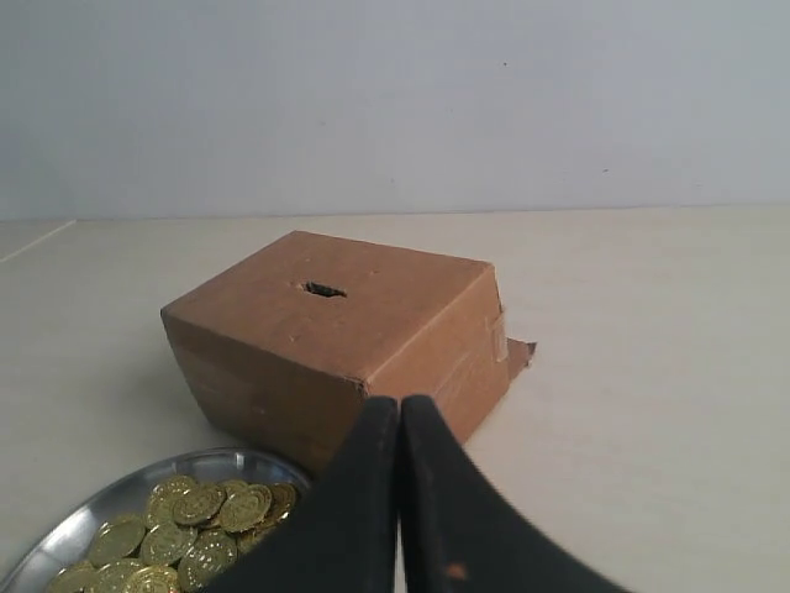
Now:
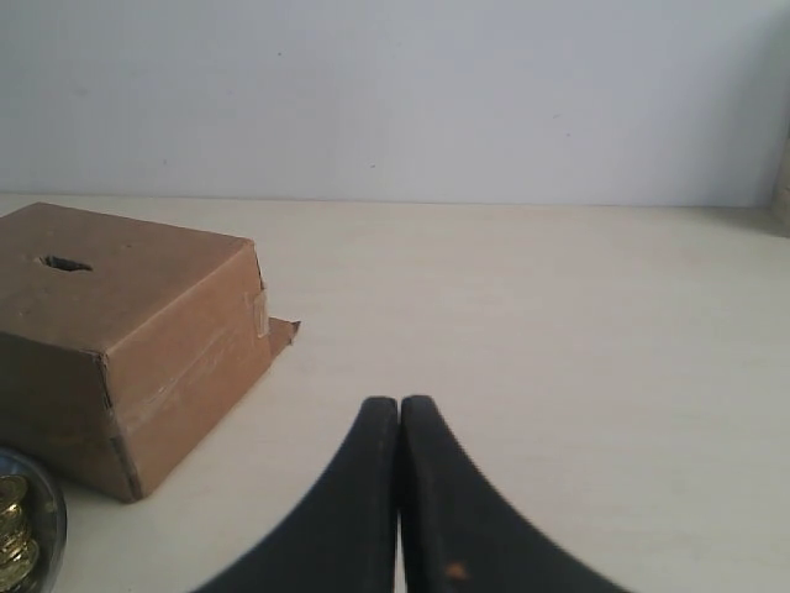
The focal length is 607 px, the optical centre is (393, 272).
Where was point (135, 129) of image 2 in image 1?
[366, 152]
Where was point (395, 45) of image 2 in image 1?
[632, 38]
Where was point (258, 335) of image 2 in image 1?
[497, 359]
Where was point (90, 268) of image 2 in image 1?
[345, 294]
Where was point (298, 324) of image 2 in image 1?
[533, 345]
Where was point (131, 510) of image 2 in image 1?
hidden
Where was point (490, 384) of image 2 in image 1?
[773, 426]
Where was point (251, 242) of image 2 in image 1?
[490, 266]
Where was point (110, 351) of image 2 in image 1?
[370, 379]
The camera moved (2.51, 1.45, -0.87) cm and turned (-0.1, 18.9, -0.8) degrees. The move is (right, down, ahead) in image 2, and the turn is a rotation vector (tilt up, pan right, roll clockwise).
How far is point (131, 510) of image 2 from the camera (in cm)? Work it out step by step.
Match in image 1: hidden, so can't triangulate
Depth ≈ 34.2 cm
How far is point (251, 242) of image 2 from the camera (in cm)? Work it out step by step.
Match in image 1: (490, 266)
Lens distortion: small
Corrected for the turn = (490, 266) rotated by (0.1, -18.9, 0.8) degrees = (288, 265)
Parallax in x = 288 - 251 = 37 px
Pixels from centre = 288 - 393 = -105 px
Depth = (focal length · move right - pixels from centre · move ahead) / parallax = (607 · 2.51 - (-105) · (-0.87)) / 37 = (1523.57 - 91.35) / 37 = 1432.22 / 37 = 38.7 cm
